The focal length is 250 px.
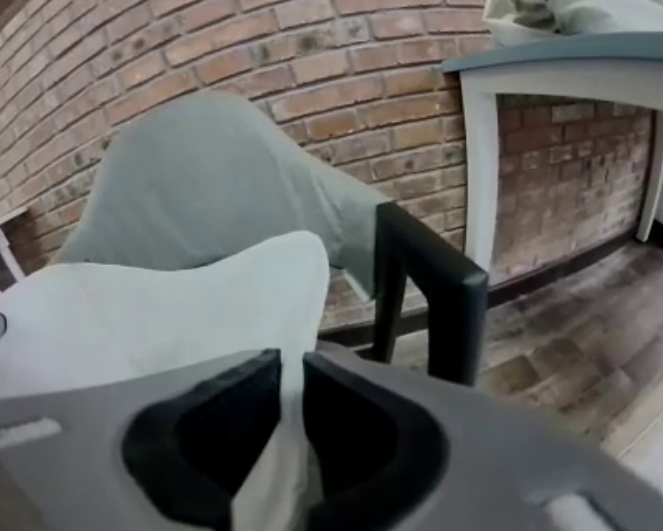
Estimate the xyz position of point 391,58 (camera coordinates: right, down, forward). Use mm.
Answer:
(138, -410, 409)

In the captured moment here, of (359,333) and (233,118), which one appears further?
(359,333)

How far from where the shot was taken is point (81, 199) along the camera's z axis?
45.1 cm

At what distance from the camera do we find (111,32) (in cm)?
26.2

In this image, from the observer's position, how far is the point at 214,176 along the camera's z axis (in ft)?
1.039

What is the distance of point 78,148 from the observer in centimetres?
38.0

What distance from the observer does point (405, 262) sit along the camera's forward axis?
16.4 cm

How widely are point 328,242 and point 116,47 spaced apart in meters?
0.615

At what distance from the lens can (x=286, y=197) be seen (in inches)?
12.10

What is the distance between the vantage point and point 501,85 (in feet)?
1.091

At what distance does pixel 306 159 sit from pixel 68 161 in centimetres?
65.9

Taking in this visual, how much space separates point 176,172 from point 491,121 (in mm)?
611

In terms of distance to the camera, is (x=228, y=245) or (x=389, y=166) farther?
(x=389, y=166)

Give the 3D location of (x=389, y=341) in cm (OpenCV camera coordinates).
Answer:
(6.8, 8.9, 29.4)

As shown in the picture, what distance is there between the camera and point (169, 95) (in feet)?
1.230

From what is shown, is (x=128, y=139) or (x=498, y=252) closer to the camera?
(x=128, y=139)

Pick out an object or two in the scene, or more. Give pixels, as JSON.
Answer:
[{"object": "cloth", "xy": [273, 472]}, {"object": "cushion", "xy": [149, 298]}]

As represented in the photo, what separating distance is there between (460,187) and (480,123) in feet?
0.557
